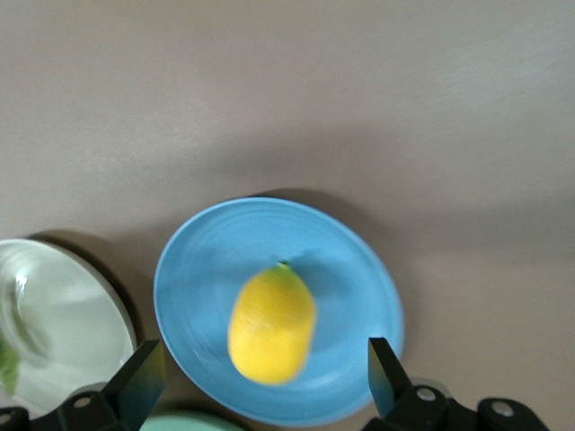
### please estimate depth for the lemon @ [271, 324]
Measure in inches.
9.2 in

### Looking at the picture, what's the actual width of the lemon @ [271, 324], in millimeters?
59 mm

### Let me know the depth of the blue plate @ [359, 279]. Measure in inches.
10.3 in

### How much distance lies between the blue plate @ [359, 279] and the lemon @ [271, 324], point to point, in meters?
0.074 m

